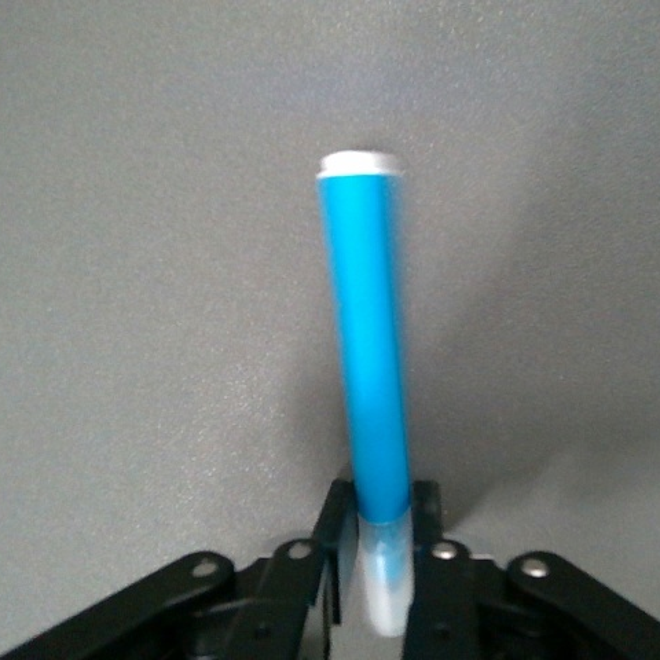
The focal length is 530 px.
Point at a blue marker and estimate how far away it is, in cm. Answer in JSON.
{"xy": [358, 182], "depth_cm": 12.8}
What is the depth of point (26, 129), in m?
0.14
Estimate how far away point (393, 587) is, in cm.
15.2
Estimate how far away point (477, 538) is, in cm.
15.8
